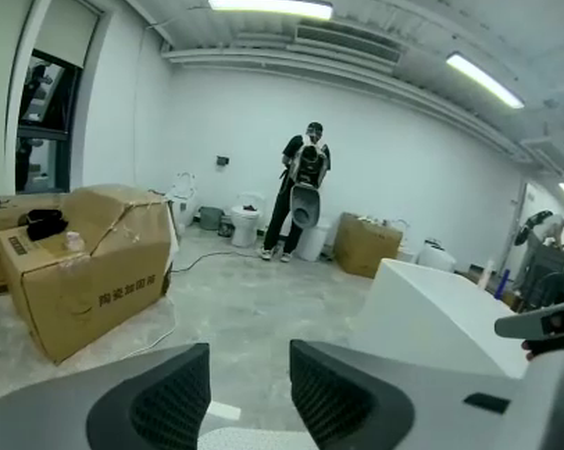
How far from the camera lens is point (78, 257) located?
0.57m

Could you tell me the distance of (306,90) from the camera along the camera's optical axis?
280.0cm

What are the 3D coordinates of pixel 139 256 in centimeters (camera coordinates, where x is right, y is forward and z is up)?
(-68.2, 85.7, -14.3)

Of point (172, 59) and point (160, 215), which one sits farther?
point (172, 59)

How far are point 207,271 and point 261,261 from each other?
2.233ft

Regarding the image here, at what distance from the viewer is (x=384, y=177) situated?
9.968ft

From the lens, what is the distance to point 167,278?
3.823 feet

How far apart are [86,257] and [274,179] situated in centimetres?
263.8

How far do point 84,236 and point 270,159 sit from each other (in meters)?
2.60

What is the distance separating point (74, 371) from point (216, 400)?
61.2 cm

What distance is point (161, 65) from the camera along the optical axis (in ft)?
7.64

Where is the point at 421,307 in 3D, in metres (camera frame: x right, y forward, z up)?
(0.566, 0.738, -0.314)

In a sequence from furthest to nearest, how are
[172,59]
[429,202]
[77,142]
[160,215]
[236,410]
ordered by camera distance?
[429,202] → [172,59] → [77,142] → [160,215] → [236,410]

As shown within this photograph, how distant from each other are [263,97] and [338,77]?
111.2 cm

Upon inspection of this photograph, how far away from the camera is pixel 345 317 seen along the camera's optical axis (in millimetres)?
1493

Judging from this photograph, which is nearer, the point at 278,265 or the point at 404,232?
the point at 278,265

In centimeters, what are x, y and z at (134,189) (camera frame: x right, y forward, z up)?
(-85.8, 104.3, 22.7)

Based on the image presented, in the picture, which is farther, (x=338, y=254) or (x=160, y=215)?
(x=338, y=254)

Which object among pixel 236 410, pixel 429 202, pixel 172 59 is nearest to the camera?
pixel 236 410

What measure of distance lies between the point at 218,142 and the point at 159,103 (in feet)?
3.52

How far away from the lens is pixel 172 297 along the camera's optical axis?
3.909ft

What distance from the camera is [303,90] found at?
9.184 feet

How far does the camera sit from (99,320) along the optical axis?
0.68 m
